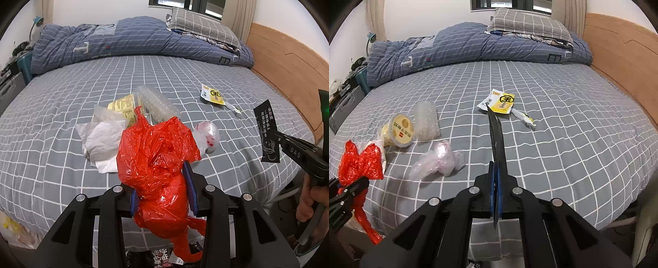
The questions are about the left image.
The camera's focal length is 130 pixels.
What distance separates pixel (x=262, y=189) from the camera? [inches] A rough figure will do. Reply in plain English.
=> Looking through the camera, pixel (x=262, y=189) is about 8 in away.
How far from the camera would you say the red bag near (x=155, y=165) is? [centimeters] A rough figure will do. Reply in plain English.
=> The camera sees the red bag near (x=155, y=165) at a depth of 10 cm.
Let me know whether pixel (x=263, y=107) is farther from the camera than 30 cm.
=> no
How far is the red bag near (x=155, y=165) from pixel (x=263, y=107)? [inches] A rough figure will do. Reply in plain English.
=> Measured point to point, the red bag near (x=155, y=165) and pixel (x=263, y=107) are 9 in apart.
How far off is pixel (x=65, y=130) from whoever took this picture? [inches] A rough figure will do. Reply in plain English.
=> The z-distance from the camera to pixel (x=65, y=130) is 10 in.
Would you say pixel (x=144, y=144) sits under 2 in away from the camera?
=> no
